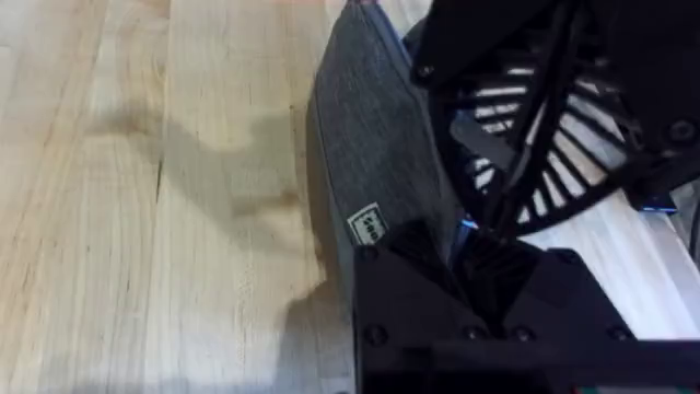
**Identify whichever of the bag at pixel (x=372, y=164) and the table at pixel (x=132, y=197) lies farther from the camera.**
the table

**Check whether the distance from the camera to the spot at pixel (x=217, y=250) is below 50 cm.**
yes

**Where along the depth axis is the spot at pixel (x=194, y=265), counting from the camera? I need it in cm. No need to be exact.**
24 cm

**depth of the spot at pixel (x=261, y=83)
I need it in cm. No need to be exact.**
31 cm

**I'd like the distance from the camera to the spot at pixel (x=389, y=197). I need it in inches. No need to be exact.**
8 in

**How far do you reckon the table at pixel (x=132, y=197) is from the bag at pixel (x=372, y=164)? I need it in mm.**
150 mm

